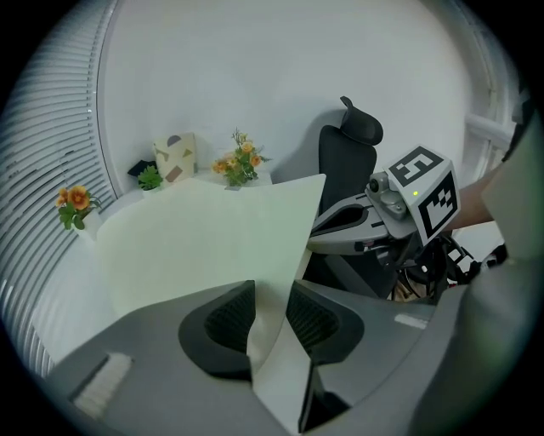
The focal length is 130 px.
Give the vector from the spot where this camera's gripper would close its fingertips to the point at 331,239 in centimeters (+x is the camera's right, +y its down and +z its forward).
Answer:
(6.0, -2.7, 2.6)

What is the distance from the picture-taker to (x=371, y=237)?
11.3 cm

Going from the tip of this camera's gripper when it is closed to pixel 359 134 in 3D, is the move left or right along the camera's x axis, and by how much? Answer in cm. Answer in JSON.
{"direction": "right", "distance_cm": 35.4}

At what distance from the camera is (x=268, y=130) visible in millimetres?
518

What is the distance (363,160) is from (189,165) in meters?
0.759

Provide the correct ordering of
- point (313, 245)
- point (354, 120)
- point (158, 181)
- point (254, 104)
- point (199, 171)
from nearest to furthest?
point (313, 245), point (158, 181), point (354, 120), point (254, 104), point (199, 171)

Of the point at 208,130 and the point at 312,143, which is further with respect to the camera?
the point at 312,143

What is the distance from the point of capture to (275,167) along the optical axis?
630 millimetres

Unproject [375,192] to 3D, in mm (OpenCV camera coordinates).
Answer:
(135, -32, 139)

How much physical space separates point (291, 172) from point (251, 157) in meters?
0.307

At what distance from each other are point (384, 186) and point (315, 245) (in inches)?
4.52

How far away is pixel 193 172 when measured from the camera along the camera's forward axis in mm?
493

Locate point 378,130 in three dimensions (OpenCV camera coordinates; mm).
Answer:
(474, -383, 405)

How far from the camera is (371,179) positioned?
141mm

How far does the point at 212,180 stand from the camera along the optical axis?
481 mm

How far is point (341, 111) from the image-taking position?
0.475 meters

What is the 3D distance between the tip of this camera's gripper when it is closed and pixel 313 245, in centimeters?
6.2

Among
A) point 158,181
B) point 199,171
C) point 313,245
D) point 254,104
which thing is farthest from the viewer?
point 199,171

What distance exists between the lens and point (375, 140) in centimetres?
43.5

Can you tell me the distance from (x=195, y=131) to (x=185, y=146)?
0.422 feet

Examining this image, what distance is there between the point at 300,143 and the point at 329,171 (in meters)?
0.255

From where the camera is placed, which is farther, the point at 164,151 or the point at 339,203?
the point at 164,151

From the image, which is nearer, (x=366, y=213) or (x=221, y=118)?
(x=366, y=213)

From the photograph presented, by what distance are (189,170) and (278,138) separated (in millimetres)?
424

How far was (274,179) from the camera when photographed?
0.668 m

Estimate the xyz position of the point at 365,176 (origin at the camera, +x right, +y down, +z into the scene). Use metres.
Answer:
(0.453, -0.193, 0.521)
